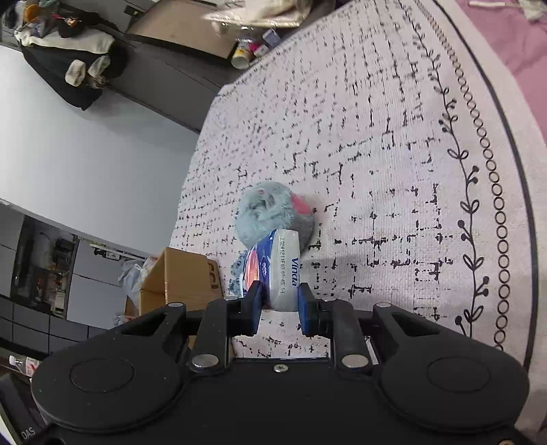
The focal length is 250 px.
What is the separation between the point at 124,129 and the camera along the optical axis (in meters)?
1.30

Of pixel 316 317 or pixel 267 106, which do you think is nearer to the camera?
pixel 316 317

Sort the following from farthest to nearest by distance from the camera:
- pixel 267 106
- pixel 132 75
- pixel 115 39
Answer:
pixel 132 75 > pixel 115 39 > pixel 267 106

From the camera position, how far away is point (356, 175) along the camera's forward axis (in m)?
0.24

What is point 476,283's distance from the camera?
0.471ft

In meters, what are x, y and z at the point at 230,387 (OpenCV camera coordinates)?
(-0.011, 0.036, 0.048)

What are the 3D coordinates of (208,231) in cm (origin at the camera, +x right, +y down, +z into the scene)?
(-13.8, 0.9, 47.6)

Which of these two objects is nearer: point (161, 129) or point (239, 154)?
point (239, 154)

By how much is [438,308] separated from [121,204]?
155.4 cm

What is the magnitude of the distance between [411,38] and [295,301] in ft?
1.12

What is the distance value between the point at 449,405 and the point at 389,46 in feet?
1.21

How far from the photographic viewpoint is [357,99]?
0.27 meters

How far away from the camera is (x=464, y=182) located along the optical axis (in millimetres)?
166

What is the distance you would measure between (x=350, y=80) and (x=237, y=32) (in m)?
0.66

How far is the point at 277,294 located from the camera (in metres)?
0.13

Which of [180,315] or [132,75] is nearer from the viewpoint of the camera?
[180,315]

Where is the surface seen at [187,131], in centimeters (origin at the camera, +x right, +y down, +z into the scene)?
(-65.7, -66.4, 162.3)

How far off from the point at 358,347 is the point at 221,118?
0.65 m

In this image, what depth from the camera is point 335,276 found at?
0.23m

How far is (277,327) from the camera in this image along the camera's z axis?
0.26 metres

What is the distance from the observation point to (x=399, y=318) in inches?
3.16

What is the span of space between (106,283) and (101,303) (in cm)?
22.3

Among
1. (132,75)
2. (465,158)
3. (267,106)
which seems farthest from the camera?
(132,75)
